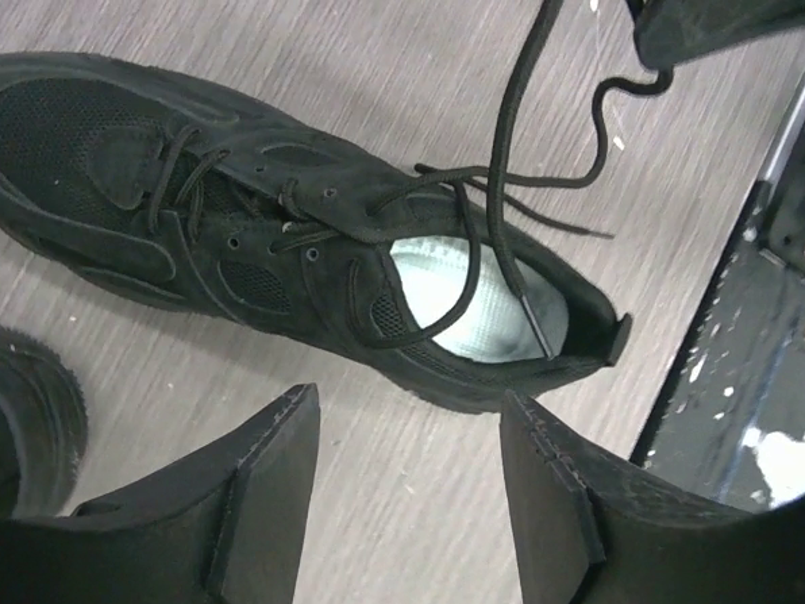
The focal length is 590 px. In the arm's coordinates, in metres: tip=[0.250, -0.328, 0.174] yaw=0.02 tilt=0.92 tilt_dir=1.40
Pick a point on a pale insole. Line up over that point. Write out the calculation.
Pale insole: pixel (490, 337)
Going straight down, the gripper lands at: (336, 367)
Offset right in the picture ≈ 0.053 m
Offset up in the picture ≈ 0.016 m
Picture right, in the arm's axes = (cos(yaw), sin(yaw)) = (cos(0.02), sin(0.02)) = (1.000, 0.020)
Picture up, in the arm's axes = (-sin(yaw), cos(yaw)) = (-0.020, 1.000)
Move = offset right × picture right + offset up × picture up = 0.053 × (1.000, 0.020) + 0.016 × (-0.020, 1.000) = (0.053, 0.017) m
Goal = tip + move = (0.250, -0.328) + (0.053, 0.017) = (0.303, -0.311) m
Length of the move = √(0.053² + 0.017²) = 0.056 m
Lined up before moving (within 0.02 m)? 0.056 ≥ 0.02, so no
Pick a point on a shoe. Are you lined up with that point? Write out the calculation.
Shoe: pixel (220, 212)
Going straight down, the gripper lands at: (336, 367)
Offset right in the picture ≈ -0.052 m
Offset up in the picture ≈ 0.061 m
Picture right, in the arm's axes = (cos(yaw), sin(yaw)) = (cos(0.02), sin(0.02)) = (1.000, 0.020)
Picture up, in the arm's axes = (-sin(yaw), cos(yaw)) = (-0.020, 1.000)
Move = offset right × picture right + offset up × picture up = -0.052 × (1.000, 0.020) + 0.061 × (-0.020, 1.000) = (-0.053, 0.060) m
Goal = tip + move = (0.250, -0.328) + (-0.053, 0.060) = (0.197, -0.268) m
Length of the move = √((-0.053)² + 0.060²) = 0.080 m
Lined up (within 0.02 m)? 0.080 ≥ 0.02, so no
